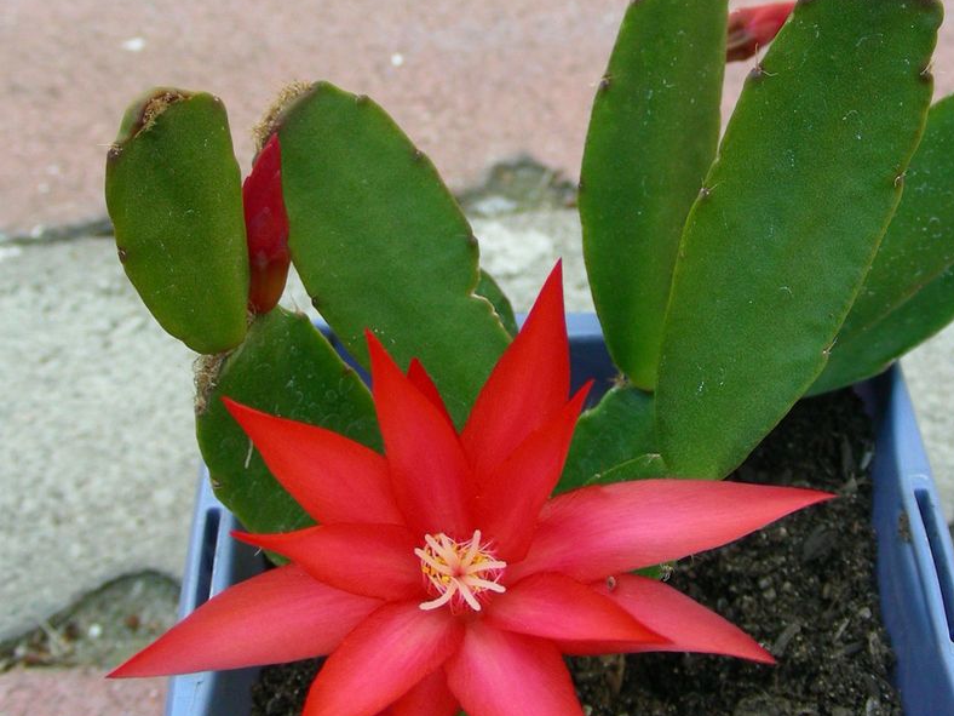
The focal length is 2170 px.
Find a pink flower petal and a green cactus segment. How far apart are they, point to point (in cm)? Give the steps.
Pink flower petal: pixel (649, 522), depth ≈ 18.4 cm
Green cactus segment: pixel (794, 213), depth ≈ 20.1 cm
Gap in the image plane ≈ 3.0 cm
Depth gap = 20.1 - 18.4 = 1.7 cm
Straight-line distance = sqrt(gap in the image plane^2 + depth gap^2) = sqrt(3.0^2 + 1.7^2) = 3.4 cm
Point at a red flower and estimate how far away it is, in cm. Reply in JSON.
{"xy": [457, 580], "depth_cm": 18.1}
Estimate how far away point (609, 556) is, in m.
0.184
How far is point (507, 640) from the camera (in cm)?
18.2
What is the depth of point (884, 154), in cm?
19.6
